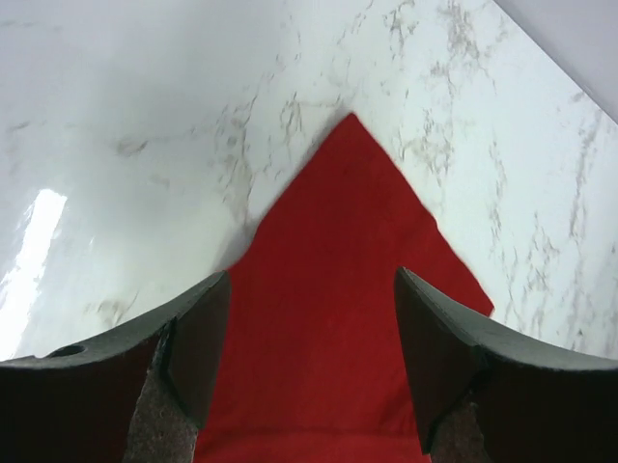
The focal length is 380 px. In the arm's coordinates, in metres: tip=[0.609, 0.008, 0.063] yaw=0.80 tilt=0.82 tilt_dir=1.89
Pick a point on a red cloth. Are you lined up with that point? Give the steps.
Red cloth: at (312, 388)
Spot straight below the gripper: (267, 253)
Error right in the image ≈ 0.027 m
Error up in the image ≈ -0.087 m
Image right, in the arm's axes = (cos(yaw), sin(yaw)) = (cos(0.80), sin(0.80)) = (0.697, 0.717)
Image up, in the arm's axes = (-sin(yaw), cos(yaw)) = (-0.717, 0.697)
Move = error right × image right + error up × image up = 0.027 × (0.697, 0.717) + (-0.087) × (-0.717, 0.697) = (0.081, -0.041) m
Target = tip + move = (0.609, 0.008) + (0.081, -0.041) = (0.690, -0.033) m
Distance to move = √(0.081² + (-0.041)²) = 0.091 m
Lined up (within 0.02 m)? 0.091 ≥ 0.02, so no
